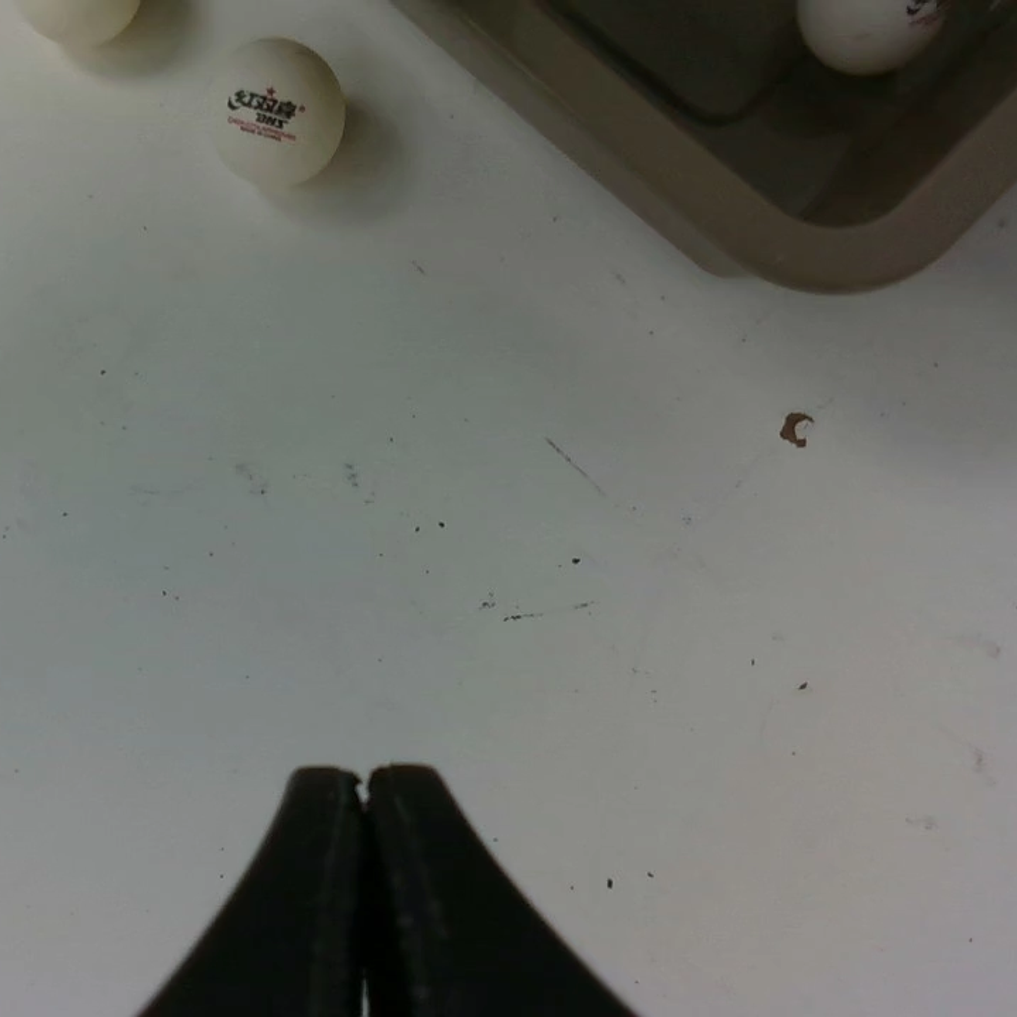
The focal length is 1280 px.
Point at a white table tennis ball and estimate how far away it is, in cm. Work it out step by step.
Position in the image: (273, 110)
Edges: (212, 133), (340, 90)
Apparent size = √((340 − 212)² + (133 − 90)²) = 135 px
Real size ≈ 3.8 cm
Depth = focal length × real size ÷ apparent size = 1280 × 3.8 ÷ 135 = 36.0 cm
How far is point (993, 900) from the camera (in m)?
0.345
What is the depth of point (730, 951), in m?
0.345
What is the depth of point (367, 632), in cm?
36.3
